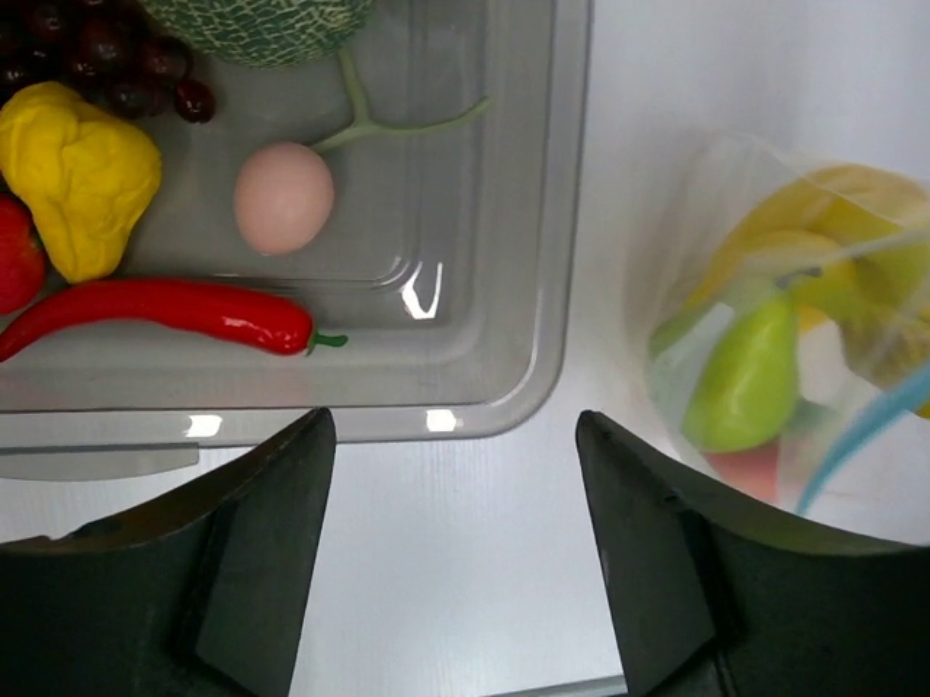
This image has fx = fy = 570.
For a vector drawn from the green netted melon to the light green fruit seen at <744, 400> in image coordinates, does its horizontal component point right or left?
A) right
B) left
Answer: A
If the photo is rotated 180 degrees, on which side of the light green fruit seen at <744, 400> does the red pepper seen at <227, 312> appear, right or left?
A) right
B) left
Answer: A
